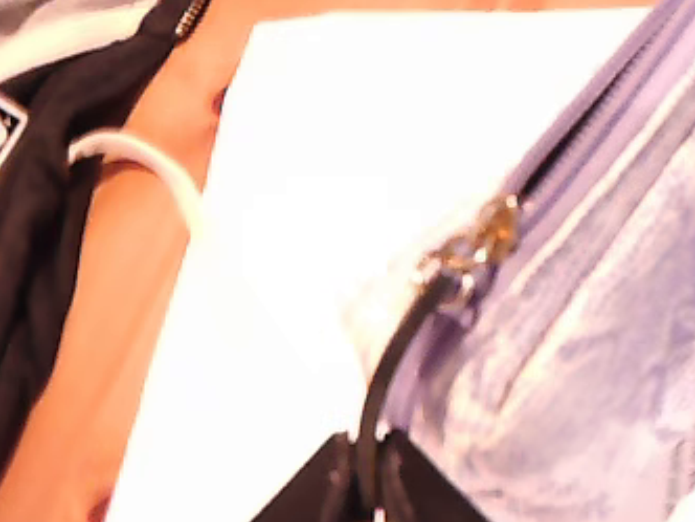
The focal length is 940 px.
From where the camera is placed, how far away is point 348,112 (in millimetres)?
327

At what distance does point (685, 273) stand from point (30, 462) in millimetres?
248

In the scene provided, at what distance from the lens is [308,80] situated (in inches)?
13.34

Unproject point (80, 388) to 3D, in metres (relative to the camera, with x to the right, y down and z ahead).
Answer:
(-0.094, 0.045, 0.333)

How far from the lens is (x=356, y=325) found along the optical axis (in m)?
0.285

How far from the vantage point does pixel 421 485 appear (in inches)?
4.42

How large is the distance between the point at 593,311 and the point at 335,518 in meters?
0.061

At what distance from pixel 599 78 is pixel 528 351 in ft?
0.137

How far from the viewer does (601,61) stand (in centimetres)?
29.4

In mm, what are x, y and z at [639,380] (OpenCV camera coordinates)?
(52, 21, 171)

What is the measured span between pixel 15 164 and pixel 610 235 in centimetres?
27.3

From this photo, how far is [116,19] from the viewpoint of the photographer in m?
0.373

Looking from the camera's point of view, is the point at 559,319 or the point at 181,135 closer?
the point at 559,319

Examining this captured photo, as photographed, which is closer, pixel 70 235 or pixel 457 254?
pixel 457 254

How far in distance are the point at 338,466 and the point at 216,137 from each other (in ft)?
0.800

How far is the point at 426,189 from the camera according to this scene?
30.5cm

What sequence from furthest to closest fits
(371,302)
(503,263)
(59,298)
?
(59,298)
(371,302)
(503,263)

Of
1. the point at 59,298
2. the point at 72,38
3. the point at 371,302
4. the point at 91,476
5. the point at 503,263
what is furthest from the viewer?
the point at 72,38

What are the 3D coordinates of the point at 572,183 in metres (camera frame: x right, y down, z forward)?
(0.032, -0.011, 0.135)

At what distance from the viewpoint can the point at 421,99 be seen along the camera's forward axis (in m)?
0.317

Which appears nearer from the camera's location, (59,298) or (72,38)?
(59,298)

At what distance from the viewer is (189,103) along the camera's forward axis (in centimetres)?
35.8

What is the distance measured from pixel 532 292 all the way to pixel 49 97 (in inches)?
10.89
